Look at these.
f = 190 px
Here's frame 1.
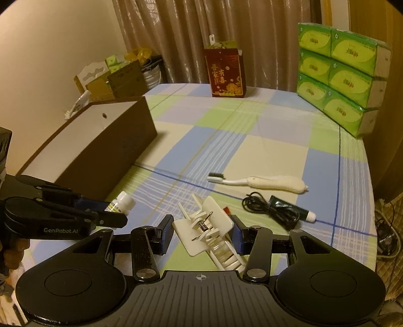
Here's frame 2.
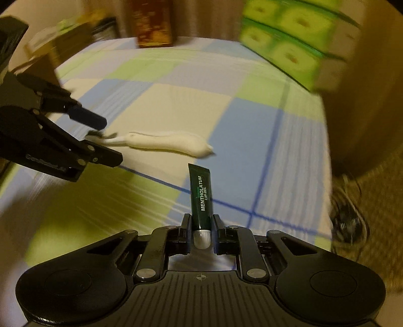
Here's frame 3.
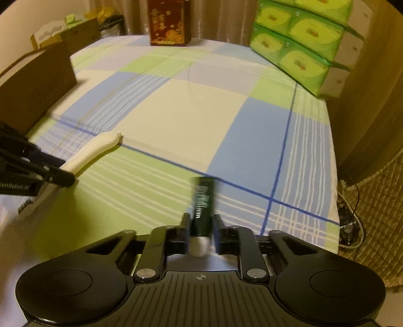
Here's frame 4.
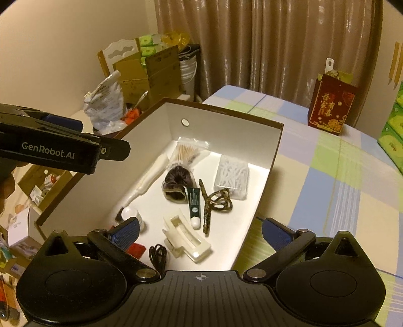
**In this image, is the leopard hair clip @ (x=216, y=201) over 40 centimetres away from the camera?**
no

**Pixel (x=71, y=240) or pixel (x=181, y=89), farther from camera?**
pixel (x=181, y=89)

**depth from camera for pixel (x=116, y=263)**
6.2 centimetres

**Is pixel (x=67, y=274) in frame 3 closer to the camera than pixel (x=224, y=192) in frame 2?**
yes

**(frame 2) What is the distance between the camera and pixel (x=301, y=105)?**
25.9 centimetres

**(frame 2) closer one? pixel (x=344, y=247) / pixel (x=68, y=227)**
pixel (x=68, y=227)

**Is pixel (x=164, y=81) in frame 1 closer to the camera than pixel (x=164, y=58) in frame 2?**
no

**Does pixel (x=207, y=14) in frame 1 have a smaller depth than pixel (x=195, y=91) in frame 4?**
yes

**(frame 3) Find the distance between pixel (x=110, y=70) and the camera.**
35.3 centimetres

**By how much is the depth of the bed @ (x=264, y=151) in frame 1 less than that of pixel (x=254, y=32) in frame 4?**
63.9 centimetres

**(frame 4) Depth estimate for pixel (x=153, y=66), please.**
93.7 centimetres

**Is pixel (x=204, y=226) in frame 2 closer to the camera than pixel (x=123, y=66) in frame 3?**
yes

